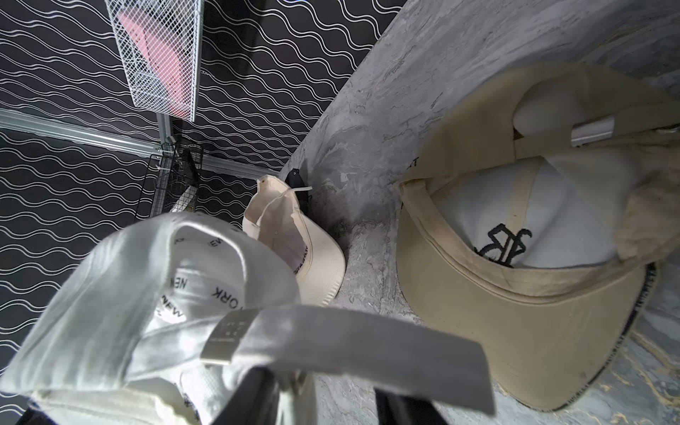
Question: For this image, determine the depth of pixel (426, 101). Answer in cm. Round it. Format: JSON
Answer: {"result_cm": 35}

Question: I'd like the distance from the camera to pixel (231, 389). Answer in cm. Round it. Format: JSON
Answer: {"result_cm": 13}

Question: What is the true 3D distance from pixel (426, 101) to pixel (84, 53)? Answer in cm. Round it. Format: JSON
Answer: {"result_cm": 73}

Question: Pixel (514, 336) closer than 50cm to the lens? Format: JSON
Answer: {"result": true}

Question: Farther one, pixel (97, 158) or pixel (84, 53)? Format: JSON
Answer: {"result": "pixel (97, 158)"}

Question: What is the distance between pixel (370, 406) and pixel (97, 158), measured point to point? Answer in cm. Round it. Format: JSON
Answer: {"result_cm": 99}

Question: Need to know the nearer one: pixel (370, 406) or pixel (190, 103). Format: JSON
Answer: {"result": "pixel (370, 406)"}

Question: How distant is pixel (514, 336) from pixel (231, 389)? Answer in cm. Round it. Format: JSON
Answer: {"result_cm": 24}

